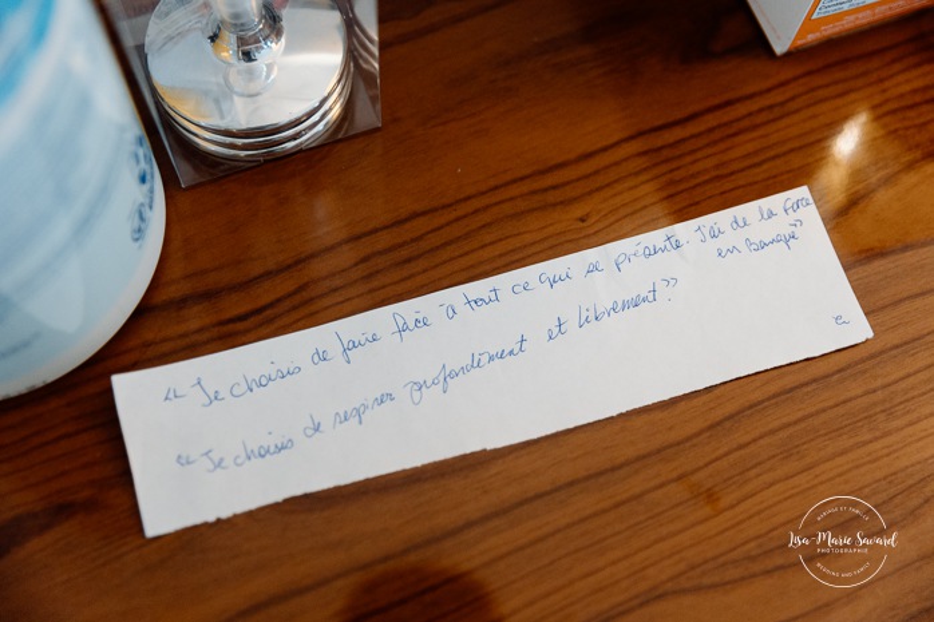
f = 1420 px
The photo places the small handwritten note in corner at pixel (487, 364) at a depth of 39.5 cm.
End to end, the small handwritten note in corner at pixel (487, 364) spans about 20.5 cm.
